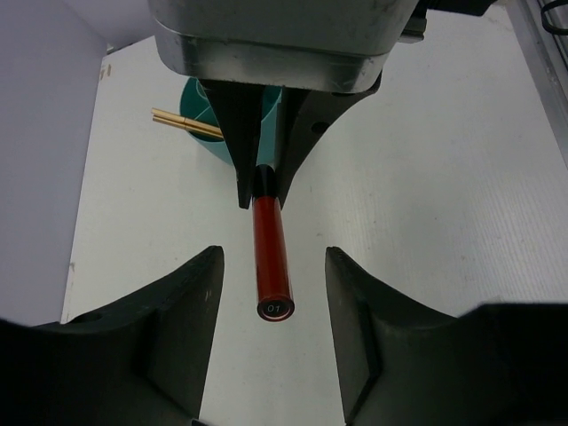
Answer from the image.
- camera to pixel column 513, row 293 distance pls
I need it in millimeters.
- 331 mm
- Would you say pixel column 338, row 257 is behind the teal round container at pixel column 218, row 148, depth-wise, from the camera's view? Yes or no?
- no
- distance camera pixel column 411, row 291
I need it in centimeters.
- 36.1 cm
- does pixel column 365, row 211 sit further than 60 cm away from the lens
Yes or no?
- no
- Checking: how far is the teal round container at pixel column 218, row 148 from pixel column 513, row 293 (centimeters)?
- 35.0 cm
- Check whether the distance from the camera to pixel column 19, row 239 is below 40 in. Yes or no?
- yes
